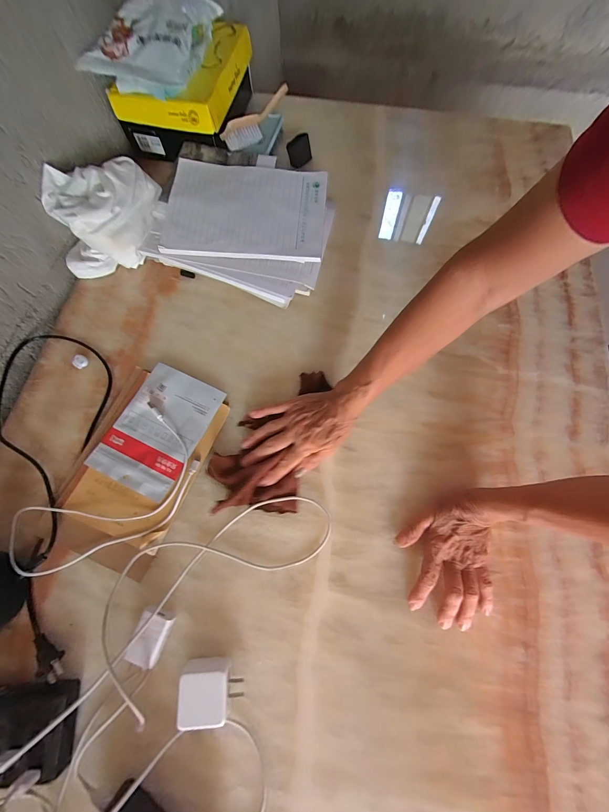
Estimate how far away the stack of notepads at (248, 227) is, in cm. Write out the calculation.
Edge pixels: (156, 204), (324, 253)
Actual span ≈ 30.6 cm
Span in the image = √((324 − 156)² + (253 − 204)²) = 175 px
Focal length ≈ 290 px
Distance = focal length × actual span ÷ span in the image = 290 × 30.6 ÷ 175 = 50.7 cm
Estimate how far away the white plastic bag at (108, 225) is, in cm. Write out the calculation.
Edge pixels: (102, 163), (102, 277)
Actual span ≈ 19.0 cm
Span in the image = 277 − 163 = 114 px
Distance = focal length × actual span ÷ span in the image = 290 × 19.0 ÷ 114 = 48.3 cm
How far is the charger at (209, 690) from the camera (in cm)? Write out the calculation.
Edge pixels: (209, 658), (209, 729)
Actual span ≈ 7.6 cm
Span in the image = 729 − 658 = 71 px
Distance = focal length × actual span ÷ span in the image = 290 × 7.6 ÷ 71 = 31.0 cm
